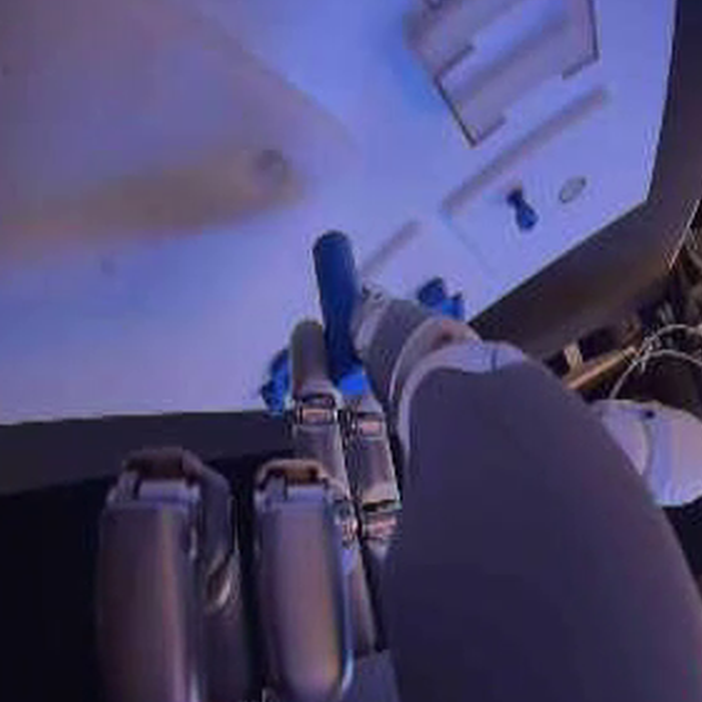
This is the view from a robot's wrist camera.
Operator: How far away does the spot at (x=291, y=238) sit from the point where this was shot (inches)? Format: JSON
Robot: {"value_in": 7.0}
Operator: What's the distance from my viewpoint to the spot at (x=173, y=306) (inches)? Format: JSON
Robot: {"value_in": 7.0}
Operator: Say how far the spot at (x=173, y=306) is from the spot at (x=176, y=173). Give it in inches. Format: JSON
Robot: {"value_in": 2.8}
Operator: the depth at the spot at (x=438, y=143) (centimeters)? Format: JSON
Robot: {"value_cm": 15.9}
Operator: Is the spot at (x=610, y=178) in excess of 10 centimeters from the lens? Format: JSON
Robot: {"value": true}
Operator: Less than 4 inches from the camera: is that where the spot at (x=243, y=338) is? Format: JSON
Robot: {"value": false}
